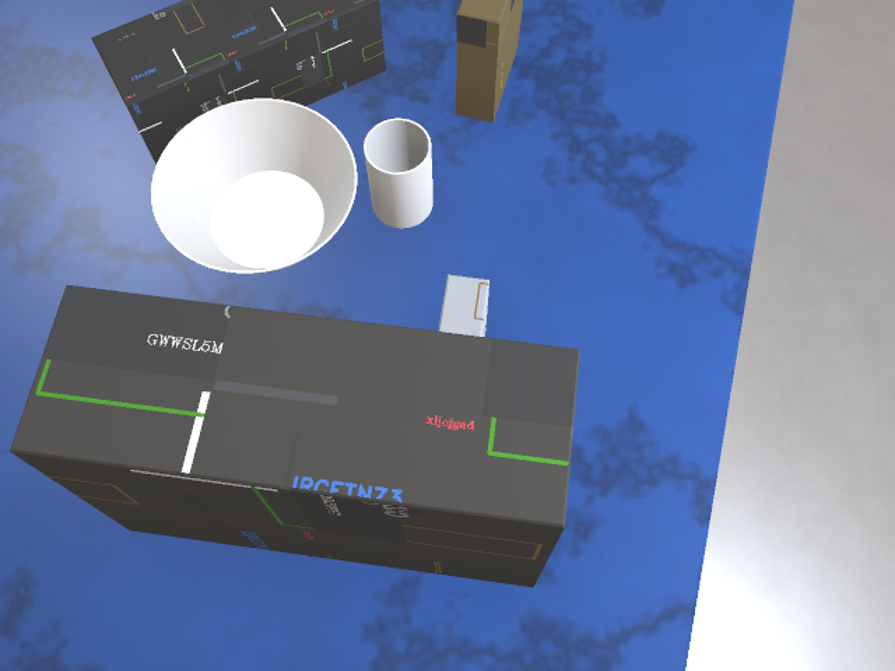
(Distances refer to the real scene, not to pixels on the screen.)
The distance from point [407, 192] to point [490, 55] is 8.4 centimetres.
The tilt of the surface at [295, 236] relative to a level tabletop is 0 degrees.
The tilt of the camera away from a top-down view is 24 degrees.
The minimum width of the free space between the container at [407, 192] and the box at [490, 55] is 4.8 centimetres.
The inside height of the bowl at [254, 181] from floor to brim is 3.6 centimetres.
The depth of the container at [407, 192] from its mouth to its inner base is 4.6 centimetres.
